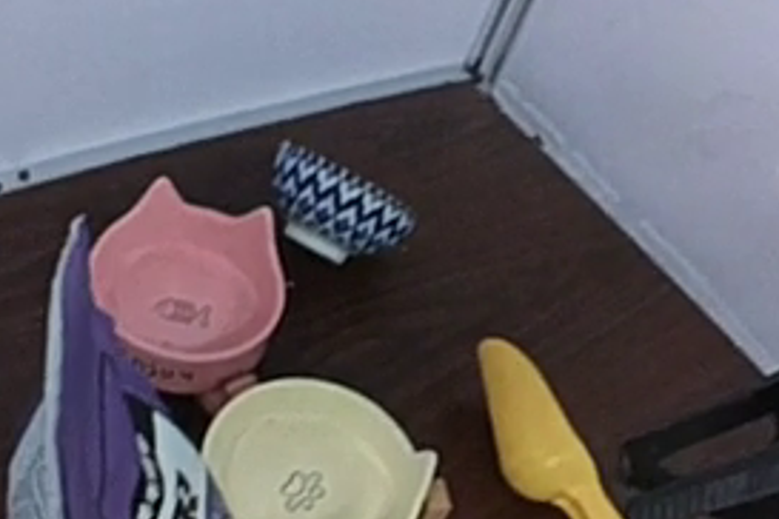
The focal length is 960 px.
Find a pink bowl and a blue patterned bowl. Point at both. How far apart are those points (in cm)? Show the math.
Pink bowl: pixel (189, 283), depth: about 61.0 cm
Blue patterned bowl: pixel (340, 218), depth: about 64.3 cm
Difference across the image: about 10.6 cm
Depth difference = 64.3 - 61.0 = 3.3 cm
Straight-line distance = sqrt(difference across the image^2 + depth difference^2) = sqrt(10.6^2 + 3.3^2) = 11.1 cm
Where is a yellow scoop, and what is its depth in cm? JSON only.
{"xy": [549, 469], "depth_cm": 59.7}
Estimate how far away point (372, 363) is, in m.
0.660
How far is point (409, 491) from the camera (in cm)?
53.7
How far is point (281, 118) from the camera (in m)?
0.808
